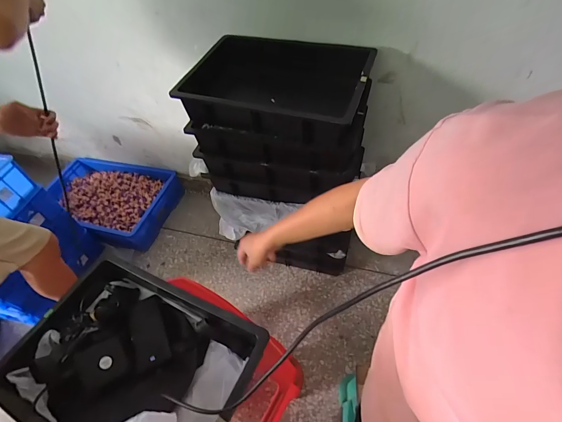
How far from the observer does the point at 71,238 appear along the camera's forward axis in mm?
1246

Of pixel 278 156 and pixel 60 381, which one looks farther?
pixel 278 156

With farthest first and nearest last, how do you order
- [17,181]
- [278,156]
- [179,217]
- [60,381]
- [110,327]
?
[179,217] → [17,181] → [278,156] → [110,327] → [60,381]

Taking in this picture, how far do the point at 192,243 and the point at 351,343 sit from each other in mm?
766

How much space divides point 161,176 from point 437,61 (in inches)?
48.34

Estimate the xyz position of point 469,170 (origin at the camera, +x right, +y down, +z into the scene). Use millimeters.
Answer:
(108, -23, 177)

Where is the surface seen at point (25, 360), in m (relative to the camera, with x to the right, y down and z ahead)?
(-0.494, 0.287, 0.595)

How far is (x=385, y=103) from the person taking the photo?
0.904 metres

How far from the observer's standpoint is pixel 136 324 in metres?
0.656

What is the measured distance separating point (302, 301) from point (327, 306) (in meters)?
0.092

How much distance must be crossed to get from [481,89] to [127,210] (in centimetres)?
140.6

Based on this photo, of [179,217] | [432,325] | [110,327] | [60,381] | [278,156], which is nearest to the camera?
[432,325]

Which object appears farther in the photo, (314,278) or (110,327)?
(314,278)

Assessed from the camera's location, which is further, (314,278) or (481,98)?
(314,278)

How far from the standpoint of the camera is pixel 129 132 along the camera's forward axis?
1.368 meters

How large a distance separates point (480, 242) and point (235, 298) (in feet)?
3.567

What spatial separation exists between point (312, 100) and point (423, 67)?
31.3 centimetres

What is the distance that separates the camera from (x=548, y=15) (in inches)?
22.45

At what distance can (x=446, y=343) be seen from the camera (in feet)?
0.767

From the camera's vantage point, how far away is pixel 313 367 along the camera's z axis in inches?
39.38

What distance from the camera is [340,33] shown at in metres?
0.846

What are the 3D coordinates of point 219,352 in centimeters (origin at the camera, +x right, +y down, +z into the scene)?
(-12.3, 28.3, 61.6)

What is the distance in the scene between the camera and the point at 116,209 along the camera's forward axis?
1.399 m
